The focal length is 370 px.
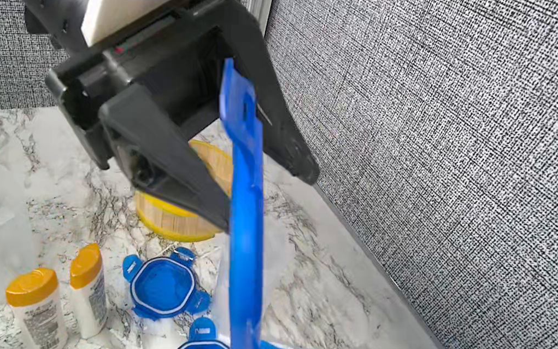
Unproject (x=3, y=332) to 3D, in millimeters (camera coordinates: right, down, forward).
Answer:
(-319, 170, 396)

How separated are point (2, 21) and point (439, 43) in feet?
2.425

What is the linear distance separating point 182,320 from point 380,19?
0.513 metres

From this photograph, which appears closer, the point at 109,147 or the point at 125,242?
the point at 109,147

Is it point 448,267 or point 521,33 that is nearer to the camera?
point 521,33

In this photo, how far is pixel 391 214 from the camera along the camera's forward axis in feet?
2.020

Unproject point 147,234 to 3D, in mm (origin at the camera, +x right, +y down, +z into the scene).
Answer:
(-207, 88, 555)

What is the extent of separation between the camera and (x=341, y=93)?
69.3 cm

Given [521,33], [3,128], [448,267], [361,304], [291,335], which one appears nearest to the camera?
[521,33]

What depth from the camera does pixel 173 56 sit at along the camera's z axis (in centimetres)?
16.5

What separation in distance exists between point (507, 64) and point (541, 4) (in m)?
0.062

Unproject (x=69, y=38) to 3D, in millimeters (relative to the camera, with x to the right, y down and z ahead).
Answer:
(-103, -62, 174)

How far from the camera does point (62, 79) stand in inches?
6.18

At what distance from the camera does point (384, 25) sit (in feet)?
1.945

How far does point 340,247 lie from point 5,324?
488 mm

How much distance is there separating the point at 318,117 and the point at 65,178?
48.0cm

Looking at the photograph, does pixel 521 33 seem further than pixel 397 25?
No

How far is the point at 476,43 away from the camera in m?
0.476

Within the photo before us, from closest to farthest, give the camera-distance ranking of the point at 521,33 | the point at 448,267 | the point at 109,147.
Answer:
1. the point at 109,147
2. the point at 521,33
3. the point at 448,267

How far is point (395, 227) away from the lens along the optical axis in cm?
60.9

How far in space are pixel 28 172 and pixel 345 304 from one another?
55.2cm

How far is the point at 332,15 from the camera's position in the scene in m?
0.693

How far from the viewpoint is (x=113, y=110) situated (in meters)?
0.146
